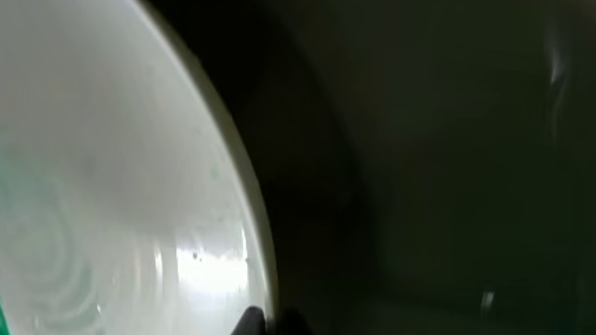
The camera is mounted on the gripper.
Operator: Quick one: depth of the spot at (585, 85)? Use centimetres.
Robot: approx. 8.1cm
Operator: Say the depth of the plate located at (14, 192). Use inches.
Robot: approx. 5.1in
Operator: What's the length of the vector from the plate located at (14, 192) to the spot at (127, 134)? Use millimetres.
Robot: approx. 47mm
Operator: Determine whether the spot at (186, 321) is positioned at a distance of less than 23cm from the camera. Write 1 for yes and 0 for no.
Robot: 1
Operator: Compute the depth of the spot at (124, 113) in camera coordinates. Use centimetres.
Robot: approx. 11.1cm
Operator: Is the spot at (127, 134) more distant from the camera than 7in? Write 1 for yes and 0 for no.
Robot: 0
